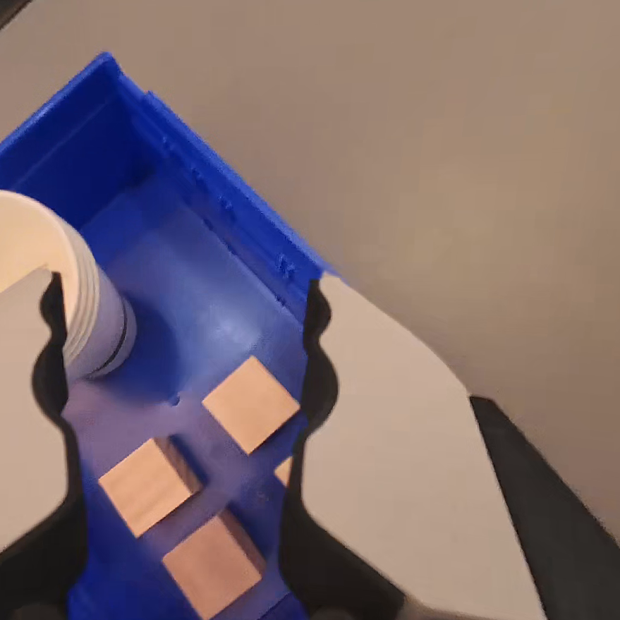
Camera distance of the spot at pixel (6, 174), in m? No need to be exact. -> Estimated at 0.28 m.
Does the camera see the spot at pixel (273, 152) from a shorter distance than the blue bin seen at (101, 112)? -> No
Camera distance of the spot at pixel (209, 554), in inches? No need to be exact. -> Maybe 12 in.
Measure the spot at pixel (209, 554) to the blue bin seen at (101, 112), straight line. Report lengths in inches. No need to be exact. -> Straight line: 10 in.
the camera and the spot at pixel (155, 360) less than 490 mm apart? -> Yes
